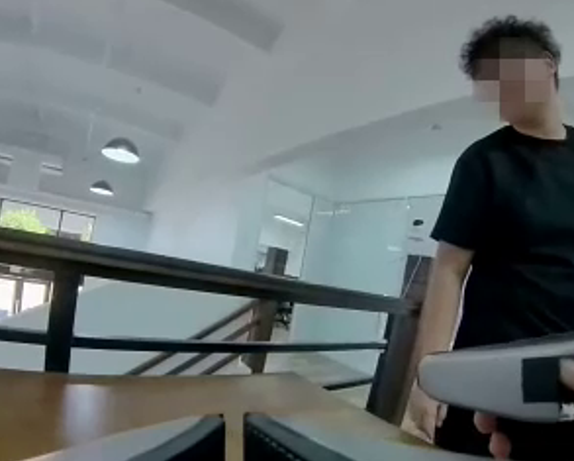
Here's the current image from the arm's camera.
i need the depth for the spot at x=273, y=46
The spot at x=273, y=46 sits about 3.34 m away.
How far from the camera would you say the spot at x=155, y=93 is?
The spot at x=155, y=93 sits about 3.79 m away.
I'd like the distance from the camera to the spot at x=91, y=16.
Around 2.53 m.
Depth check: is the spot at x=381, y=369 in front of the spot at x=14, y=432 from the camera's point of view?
No.
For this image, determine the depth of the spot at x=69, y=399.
It's about 0.38 m away.
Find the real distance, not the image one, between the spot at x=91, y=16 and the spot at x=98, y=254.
About 3.57 m, straight-line.
